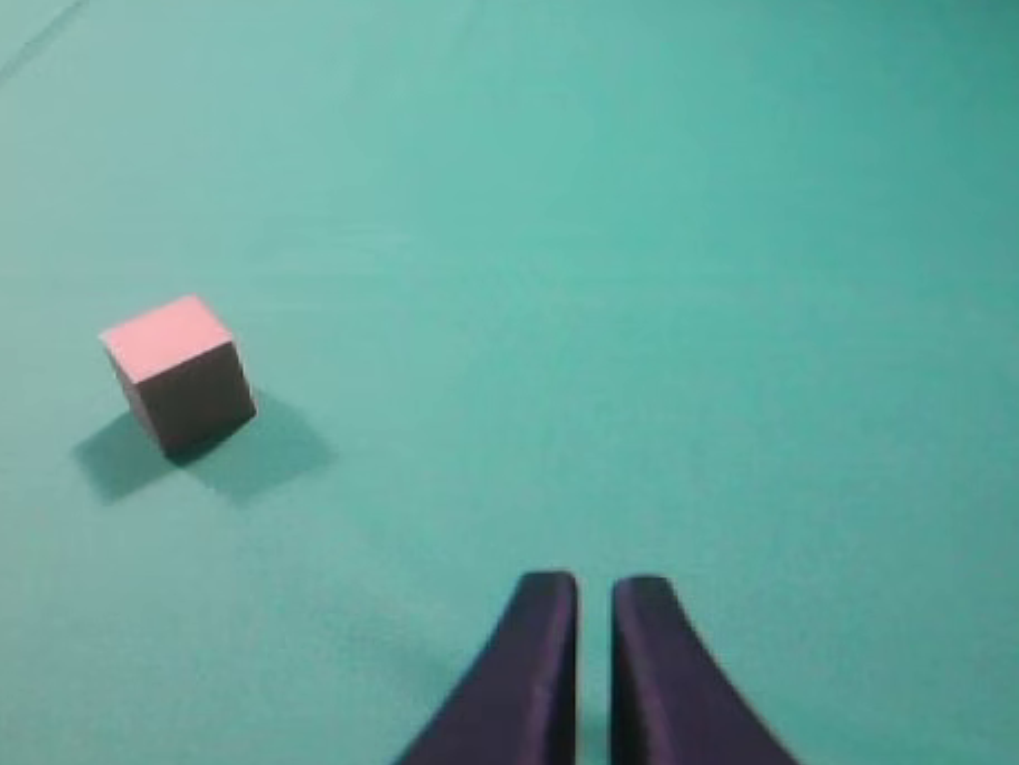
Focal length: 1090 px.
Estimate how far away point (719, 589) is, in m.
0.282
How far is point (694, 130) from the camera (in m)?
0.463
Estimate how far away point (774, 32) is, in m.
0.531
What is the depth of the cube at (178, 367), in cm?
32.5
